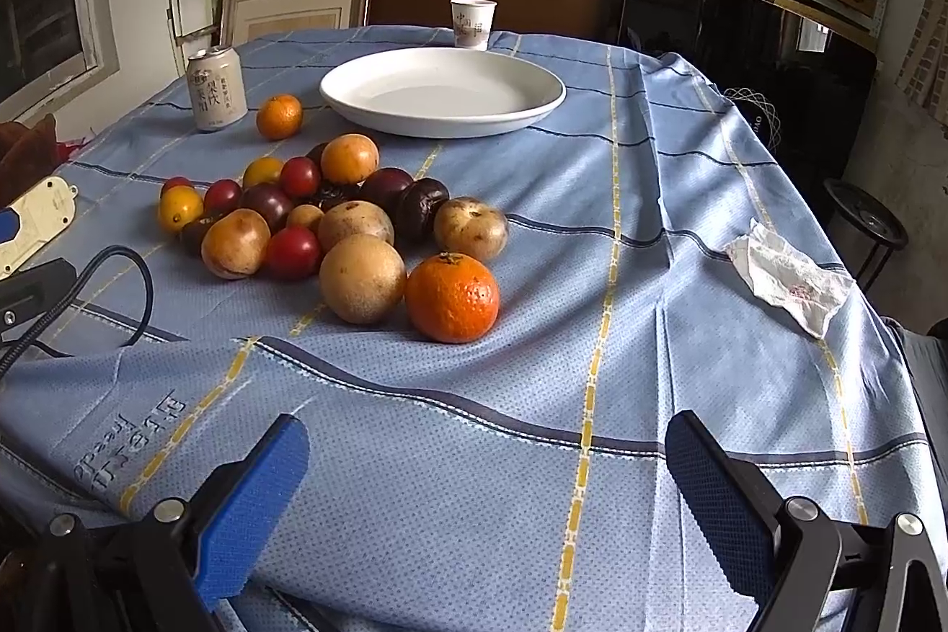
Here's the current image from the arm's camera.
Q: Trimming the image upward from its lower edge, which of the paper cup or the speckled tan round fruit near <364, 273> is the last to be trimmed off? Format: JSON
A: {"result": "the paper cup"}
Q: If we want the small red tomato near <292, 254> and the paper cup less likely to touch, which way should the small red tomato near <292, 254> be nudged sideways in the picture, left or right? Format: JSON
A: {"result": "left"}
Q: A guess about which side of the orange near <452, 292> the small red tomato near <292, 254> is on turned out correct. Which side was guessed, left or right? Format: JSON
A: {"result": "left"}
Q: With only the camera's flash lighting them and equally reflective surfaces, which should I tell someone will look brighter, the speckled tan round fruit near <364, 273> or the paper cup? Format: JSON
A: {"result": "the speckled tan round fruit"}
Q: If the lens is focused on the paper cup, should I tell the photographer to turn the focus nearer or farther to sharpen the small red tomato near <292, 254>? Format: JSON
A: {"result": "nearer"}
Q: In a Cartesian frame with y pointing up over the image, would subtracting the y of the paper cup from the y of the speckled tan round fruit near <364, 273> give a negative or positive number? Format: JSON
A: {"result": "negative"}
